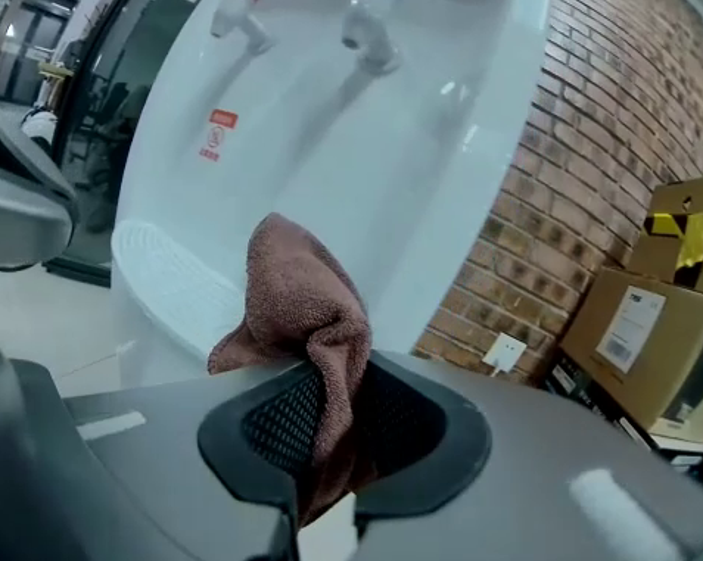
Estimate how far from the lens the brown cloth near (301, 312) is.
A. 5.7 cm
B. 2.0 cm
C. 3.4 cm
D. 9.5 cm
D. 9.5 cm
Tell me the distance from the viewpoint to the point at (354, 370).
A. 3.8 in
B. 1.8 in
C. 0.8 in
A. 3.8 in
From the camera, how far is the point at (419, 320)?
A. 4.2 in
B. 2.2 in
A. 4.2 in
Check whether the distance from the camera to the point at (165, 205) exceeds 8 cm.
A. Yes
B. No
A. Yes
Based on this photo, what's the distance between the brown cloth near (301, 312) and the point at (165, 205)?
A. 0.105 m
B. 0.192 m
B. 0.192 m
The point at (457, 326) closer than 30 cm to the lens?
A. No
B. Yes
A. No
